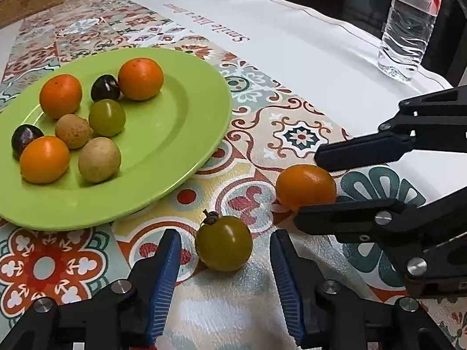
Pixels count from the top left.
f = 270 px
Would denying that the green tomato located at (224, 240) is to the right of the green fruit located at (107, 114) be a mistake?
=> Yes.
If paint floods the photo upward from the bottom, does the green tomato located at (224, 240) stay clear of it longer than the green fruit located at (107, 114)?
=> No.
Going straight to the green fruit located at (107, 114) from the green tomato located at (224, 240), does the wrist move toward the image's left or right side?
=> Left.
